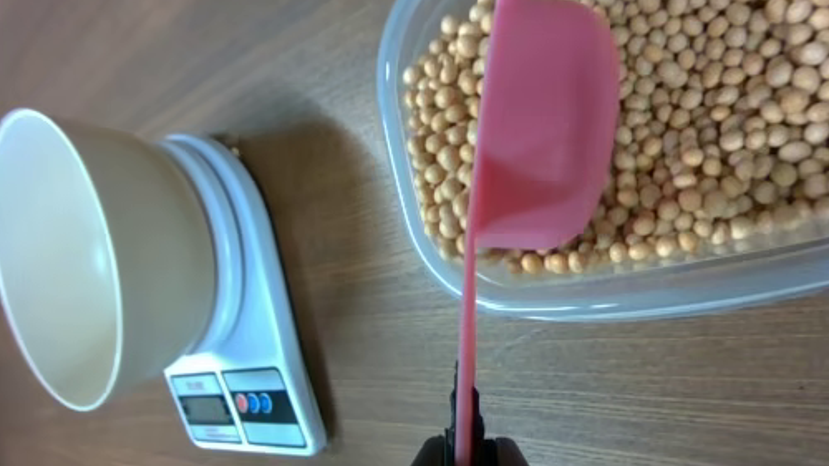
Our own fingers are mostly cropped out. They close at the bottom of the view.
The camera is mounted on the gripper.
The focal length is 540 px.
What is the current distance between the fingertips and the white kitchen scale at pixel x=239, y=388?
307 mm.
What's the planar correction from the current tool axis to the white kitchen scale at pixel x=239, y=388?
156 mm left, 151 mm down.
